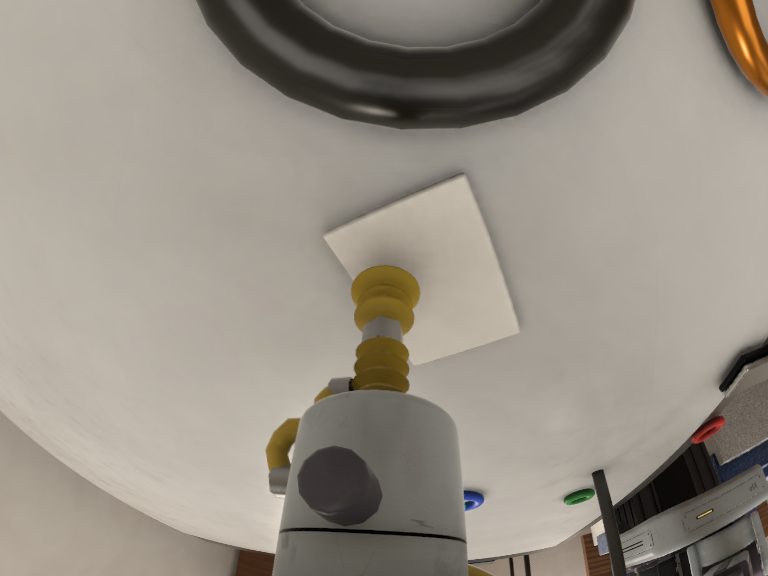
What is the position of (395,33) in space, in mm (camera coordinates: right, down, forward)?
(4, -80, 88)

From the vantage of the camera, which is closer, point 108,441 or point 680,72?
point 680,72

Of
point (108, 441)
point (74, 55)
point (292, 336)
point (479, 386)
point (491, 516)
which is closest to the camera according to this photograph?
point (74, 55)

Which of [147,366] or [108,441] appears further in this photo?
[108,441]

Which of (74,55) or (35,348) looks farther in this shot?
(35,348)

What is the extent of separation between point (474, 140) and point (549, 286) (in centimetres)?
7.8

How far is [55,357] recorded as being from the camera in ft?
0.730

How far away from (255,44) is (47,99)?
12.7 centimetres

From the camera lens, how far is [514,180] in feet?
0.389

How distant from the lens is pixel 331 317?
0.545ft

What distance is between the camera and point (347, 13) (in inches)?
3.31

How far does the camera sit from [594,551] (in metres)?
1.968

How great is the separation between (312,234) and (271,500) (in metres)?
0.429

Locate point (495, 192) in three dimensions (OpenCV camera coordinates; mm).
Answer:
(42, -36, 122)

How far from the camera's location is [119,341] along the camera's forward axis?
7.58 inches

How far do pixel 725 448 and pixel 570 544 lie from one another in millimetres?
3028

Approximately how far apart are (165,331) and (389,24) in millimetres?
197

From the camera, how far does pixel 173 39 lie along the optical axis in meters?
0.085

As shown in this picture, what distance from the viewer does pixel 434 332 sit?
0.544 feet

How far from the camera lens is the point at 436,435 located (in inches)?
2.59

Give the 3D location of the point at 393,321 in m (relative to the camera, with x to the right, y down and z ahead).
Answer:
(0.003, 0.010, 0.107)

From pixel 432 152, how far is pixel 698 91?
119 millimetres

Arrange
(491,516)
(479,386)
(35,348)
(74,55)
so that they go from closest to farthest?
(74,55) → (479,386) → (35,348) → (491,516)
